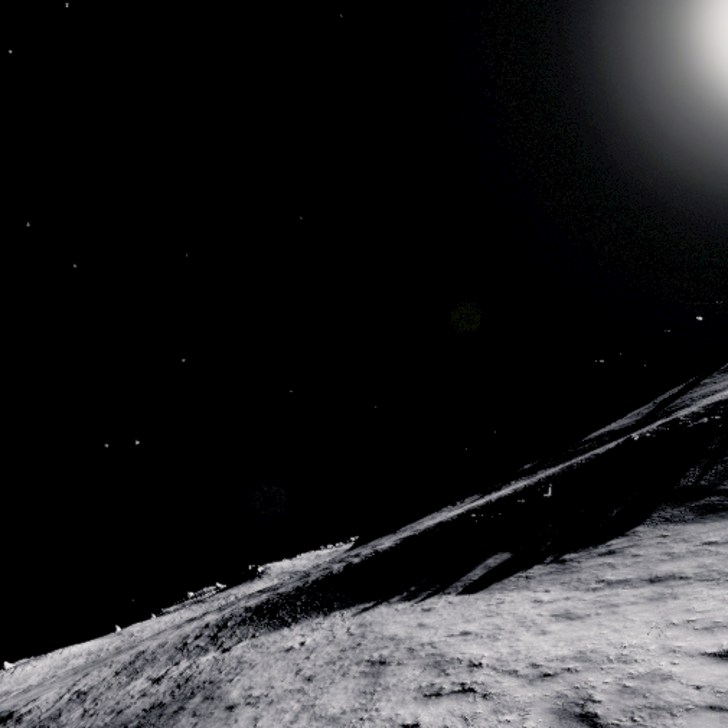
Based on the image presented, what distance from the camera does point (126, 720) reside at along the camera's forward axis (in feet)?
48.7

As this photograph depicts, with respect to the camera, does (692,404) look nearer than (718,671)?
No

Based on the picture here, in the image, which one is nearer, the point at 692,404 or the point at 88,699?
the point at 88,699

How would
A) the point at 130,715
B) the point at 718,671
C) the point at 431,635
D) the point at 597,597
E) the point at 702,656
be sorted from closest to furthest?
the point at 718,671 → the point at 702,656 → the point at 597,597 → the point at 431,635 → the point at 130,715

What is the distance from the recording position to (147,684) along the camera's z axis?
20.0 m

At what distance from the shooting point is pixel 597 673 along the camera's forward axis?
562 cm

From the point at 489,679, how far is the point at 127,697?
19.6 metres

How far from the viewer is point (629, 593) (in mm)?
8476

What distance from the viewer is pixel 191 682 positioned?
16.3 m

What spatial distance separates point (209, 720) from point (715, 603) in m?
11.1

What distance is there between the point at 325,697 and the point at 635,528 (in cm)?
960

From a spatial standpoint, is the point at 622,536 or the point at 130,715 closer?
the point at 622,536

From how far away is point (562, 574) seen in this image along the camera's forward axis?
11.5m

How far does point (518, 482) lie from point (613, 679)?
3012cm

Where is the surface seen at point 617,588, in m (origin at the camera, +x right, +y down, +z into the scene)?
(5.30, 4.74, 9.01)

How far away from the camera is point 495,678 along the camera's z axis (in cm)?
666

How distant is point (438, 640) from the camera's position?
9754mm

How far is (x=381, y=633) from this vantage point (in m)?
12.6

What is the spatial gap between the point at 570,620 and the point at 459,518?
16.3 m

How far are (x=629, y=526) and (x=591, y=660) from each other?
8.39 m

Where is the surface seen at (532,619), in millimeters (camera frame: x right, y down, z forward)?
(3501, 5329, 8959)

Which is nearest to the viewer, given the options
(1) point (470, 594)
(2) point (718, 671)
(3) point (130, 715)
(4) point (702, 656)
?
(2) point (718, 671)

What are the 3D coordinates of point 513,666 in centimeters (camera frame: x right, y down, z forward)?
(239, 484, 683)
